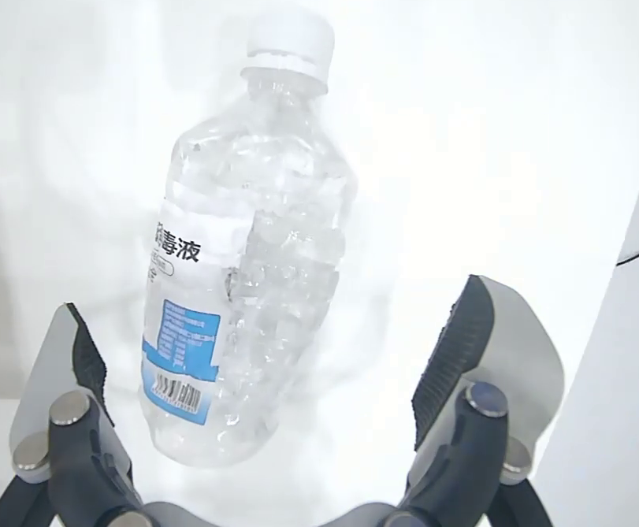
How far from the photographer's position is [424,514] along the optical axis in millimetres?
61

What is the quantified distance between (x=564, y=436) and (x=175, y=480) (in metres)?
1.116

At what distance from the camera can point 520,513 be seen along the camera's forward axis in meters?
0.075

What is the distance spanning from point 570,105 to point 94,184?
227mm

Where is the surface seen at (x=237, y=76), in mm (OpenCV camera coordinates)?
(-37, -80, 163)

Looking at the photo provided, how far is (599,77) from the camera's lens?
6.96 inches

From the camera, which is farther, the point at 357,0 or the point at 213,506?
the point at 213,506

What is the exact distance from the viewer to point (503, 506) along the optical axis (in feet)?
0.253

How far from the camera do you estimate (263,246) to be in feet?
0.469

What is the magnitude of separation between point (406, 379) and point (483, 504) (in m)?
0.159

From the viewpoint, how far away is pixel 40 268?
0.185m

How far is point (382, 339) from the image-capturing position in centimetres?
21.1

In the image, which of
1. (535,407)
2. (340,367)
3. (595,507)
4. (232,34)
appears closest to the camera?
(535,407)

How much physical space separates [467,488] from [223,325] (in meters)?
0.104

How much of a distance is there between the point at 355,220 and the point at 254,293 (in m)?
0.066

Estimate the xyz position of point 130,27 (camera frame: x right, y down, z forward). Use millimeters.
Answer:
(-81, -100, 152)

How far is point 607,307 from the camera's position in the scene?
92.7cm

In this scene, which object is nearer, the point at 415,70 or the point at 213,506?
the point at 415,70

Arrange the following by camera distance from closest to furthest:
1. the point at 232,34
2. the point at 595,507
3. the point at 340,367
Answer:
the point at 232,34
the point at 340,367
the point at 595,507

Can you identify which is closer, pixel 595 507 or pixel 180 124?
pixel 180 124

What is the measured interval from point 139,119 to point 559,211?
0.207 metres

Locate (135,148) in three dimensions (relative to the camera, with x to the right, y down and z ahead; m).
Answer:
(-0.087, -0.052, 0.169)

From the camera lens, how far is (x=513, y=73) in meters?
0.173
